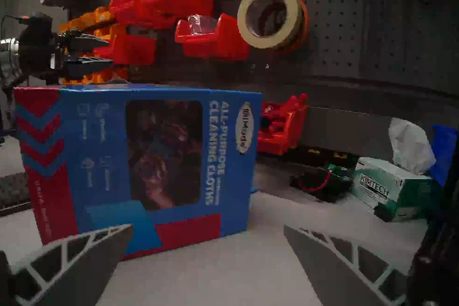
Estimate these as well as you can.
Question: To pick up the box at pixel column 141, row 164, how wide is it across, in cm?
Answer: Maybe 23.3 cm.

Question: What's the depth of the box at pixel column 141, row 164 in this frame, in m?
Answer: Around 0.213 m.

